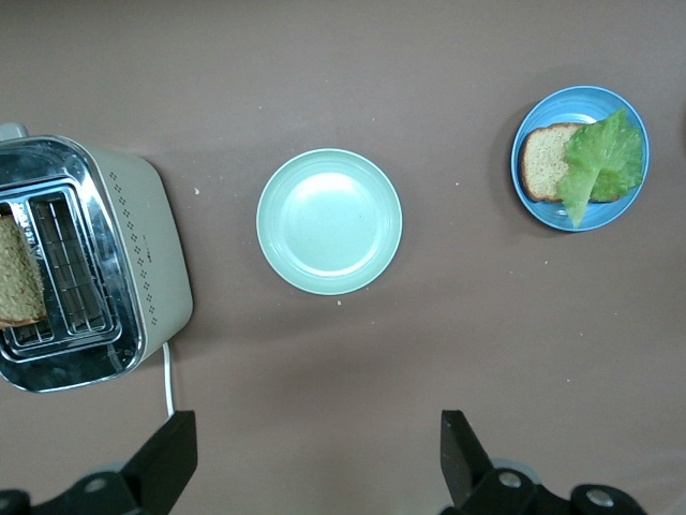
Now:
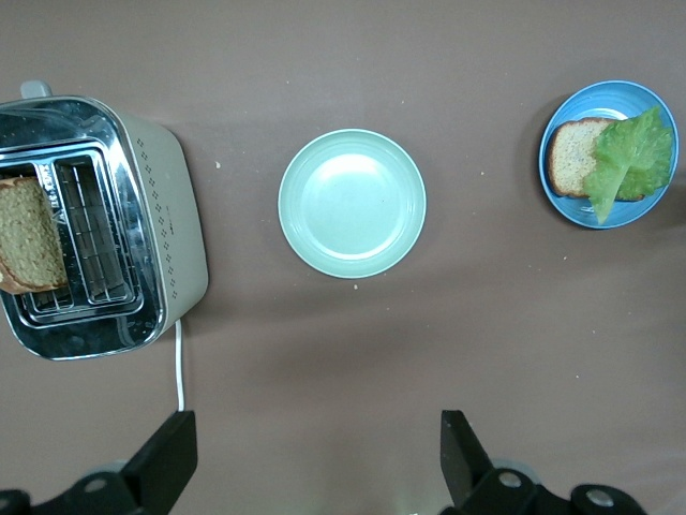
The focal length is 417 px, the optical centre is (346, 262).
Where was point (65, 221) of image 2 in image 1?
[42, 256]
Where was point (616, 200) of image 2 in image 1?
[591, 202]
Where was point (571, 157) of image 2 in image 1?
[543, 162]
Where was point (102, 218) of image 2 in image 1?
[79, 250]
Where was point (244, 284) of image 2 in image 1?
[229, 306]
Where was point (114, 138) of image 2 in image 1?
[85, 174]
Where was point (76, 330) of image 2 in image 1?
[57, 362]
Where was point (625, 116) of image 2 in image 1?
[594, 119]
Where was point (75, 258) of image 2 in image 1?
[53, 291]
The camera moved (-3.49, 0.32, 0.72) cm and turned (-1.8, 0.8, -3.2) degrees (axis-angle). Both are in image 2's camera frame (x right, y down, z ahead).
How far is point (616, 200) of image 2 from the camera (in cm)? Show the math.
Match in image 1: (591, 202)
Lens distortion: small
Corrected for the turn = (591, 202) rotated by (1.8, -0.8, 3.2) degrees = (588, 203)
Parallax in x = 588 − 616 = -28 px
Pixels from centre = 588 − 346 = 242 px
Depth = (focal length × move right − pixels from centre × move ahead) / parallax = (417 × (-3.49) − 242 × 0.72) / (-28) = (-1455.33 − 174.24) / (-28) = -1629.57 / (-28) = 58.2 cm
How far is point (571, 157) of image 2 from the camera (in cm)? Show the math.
Match in image 1: (543, 162)
Lens distortion: small
Corrected for the turn = (543, 162) rotated by (1.8, -0.8, 3.2) degrees = (543, 160)
Parallax in x = 543 − 571 = -28 px
Pixels from centre = 543 − 346 = 197 px
Depth = (focal length × move right − pixels from centre × move ahead) / parallax = (417 × (-3.49) − 197 × 0.72) / (-28) = (-1455.33 − 141.84) / (-28) = -1597.17 / (-28) = 57.0 cm
